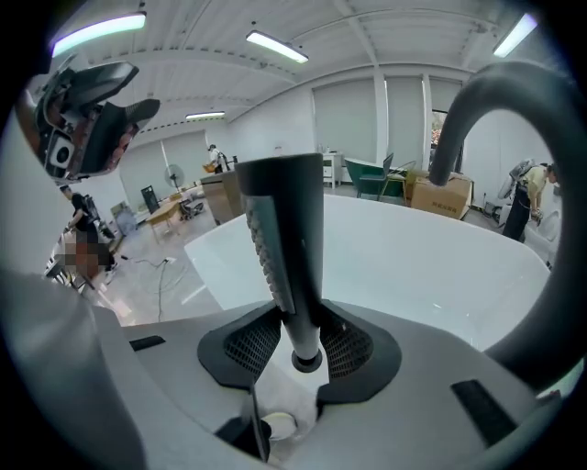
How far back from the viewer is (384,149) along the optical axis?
2.517 m

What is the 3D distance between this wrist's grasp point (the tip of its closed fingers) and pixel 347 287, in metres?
0.815

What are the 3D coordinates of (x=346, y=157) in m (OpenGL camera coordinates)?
(1.187, 1.898, -3.173)

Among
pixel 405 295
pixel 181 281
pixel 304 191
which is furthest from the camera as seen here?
pixel 181 281

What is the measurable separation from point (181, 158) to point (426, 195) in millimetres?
6850

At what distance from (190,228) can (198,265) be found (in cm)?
230.7

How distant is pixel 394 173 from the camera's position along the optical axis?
201.8 cm

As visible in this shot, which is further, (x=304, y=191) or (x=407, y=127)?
(x=407, y=127)

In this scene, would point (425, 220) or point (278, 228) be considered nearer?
point (278, 228)

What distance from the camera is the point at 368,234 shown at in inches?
27.57

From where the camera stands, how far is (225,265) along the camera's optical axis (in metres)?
0.440

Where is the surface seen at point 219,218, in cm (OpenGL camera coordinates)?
(-111.8, 19.7, -177.6)

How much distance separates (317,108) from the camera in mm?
2890

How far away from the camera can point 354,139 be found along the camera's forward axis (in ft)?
9.395

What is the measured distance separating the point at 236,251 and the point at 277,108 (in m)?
4.728

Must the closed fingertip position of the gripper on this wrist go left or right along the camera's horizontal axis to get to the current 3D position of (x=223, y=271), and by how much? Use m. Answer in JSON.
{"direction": "left", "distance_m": 0.249}

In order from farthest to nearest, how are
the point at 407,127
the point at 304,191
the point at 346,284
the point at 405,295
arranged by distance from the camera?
the point at 407,127
the point at 346,284
the point at 405,295
the point at 304,191

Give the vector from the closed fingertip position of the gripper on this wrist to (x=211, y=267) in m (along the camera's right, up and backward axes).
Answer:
(-0.302, -0.072, -0.324)

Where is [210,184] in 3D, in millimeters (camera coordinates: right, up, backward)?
(-1110, 588, -1504)

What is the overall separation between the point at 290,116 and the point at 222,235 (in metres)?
4.268

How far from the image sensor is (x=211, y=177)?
139.6 centimetres

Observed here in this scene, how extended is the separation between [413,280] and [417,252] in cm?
15.4

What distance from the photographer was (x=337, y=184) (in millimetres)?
3437

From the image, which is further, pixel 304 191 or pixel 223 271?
pixel 223 271

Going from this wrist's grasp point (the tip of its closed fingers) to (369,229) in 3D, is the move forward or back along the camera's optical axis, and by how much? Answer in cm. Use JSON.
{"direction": "forward", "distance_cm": 58.5}

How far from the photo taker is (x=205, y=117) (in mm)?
3771

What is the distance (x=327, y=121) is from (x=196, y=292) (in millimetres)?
4200
